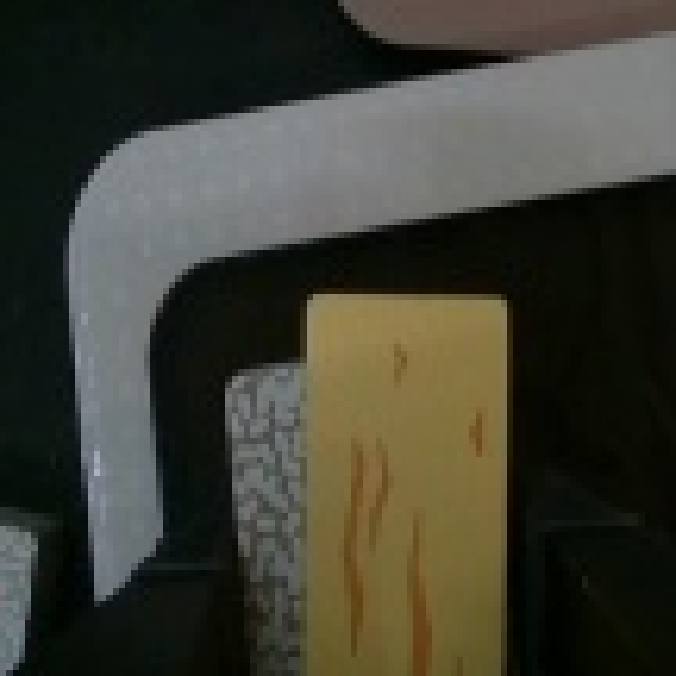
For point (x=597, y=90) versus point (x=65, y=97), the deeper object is point (x=65, y=97).
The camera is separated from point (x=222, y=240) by 7.3 inches.
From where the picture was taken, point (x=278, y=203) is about 7.3 inches away.
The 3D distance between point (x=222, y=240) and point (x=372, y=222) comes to 1.1 inches.
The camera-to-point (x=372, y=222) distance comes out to 7.2 inches.
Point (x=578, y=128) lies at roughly 7.1 inches from the camera.
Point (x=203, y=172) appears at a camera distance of 7.3 inches.
